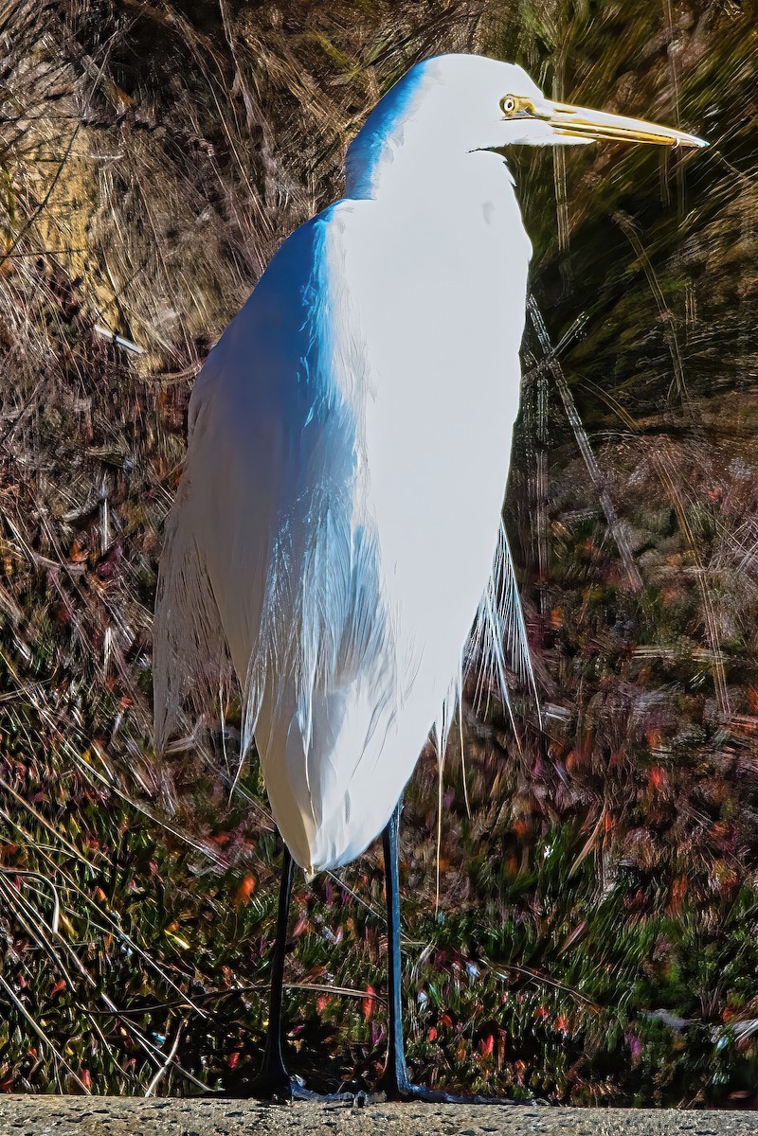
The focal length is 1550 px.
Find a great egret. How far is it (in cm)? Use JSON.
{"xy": [362, 468], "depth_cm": 98.8}
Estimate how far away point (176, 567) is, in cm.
110.6
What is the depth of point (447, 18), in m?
1.412
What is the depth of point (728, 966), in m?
1.313
